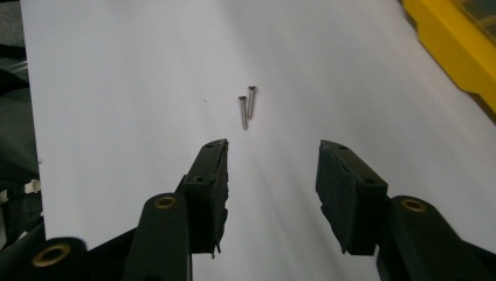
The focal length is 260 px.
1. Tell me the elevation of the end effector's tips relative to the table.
5.7 centimetres
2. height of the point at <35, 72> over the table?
0.0 centimetres
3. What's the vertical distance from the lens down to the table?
16.5 centimetres
